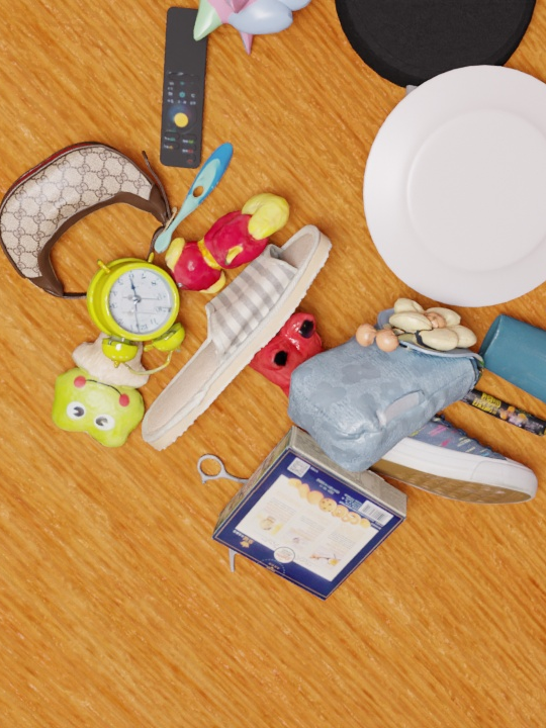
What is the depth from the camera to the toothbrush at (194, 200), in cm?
91.9
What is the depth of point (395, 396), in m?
0.830
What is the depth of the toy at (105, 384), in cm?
93.4
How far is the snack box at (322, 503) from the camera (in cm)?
94.2
